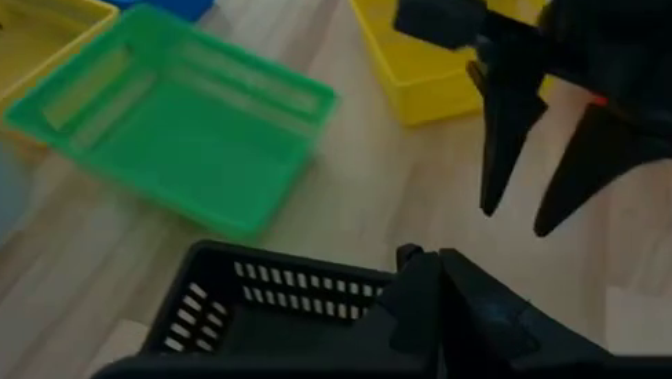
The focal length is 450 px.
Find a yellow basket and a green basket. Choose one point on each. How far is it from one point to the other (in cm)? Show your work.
Yellow basket: pixel (30, 21), depth ≈ 37.2 cm
Green basket: pixel (174, 113), depth ≈ 34.5 cm
Gap across the image ≈ 15.9 cm
Depth gap = 37.2 - 34.5 = 2.7 cm
Distance = √(gap across the image² + depth gap²) = √(15.9² + 2.7²) = 16.1 cm
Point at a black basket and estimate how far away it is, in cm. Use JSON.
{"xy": [254, 301], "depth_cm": 25.5}
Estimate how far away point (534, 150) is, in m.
0.348
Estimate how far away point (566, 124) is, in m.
0.366
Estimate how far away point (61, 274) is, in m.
0.270
